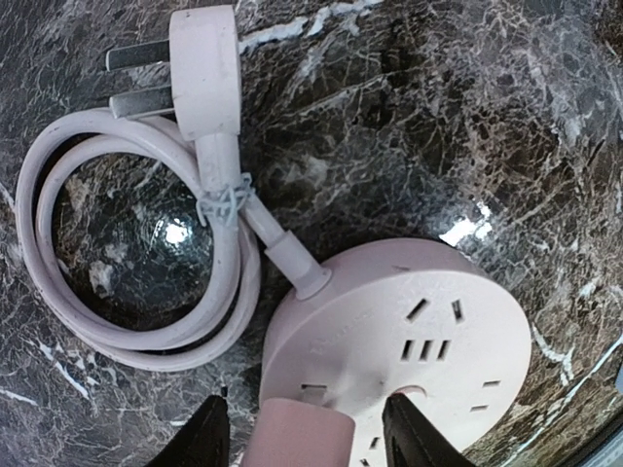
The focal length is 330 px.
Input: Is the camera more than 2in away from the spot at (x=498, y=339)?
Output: Yes
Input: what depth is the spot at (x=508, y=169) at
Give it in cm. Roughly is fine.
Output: 11cm
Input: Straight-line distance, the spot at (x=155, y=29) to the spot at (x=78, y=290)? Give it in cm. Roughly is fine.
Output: 11cm
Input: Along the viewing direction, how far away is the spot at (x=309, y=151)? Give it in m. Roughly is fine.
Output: 0.11m
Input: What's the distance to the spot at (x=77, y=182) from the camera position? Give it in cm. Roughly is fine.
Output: 11cm
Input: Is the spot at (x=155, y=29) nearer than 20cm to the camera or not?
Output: Yes
